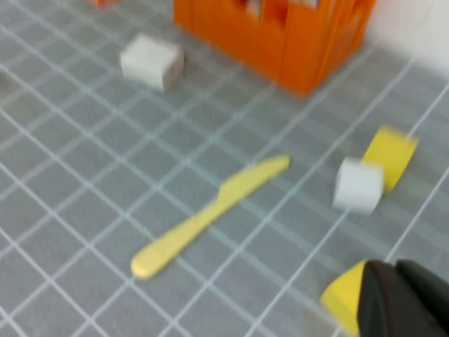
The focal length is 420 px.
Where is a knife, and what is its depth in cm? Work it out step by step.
Location: (210, 214)
Endpoints: (132, 274), (280, 154)
Size in pixels = √((280 - 132)² + (274 - 154)²) = 191 px
Physical size ≈ 17.8 cm
Distance from the camera = focal length × physical size / size in pixels = 420 × 17.8 / 191 = 39.1 cm
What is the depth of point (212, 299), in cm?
33.2
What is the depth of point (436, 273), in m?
0.347
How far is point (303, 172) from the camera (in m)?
0.403
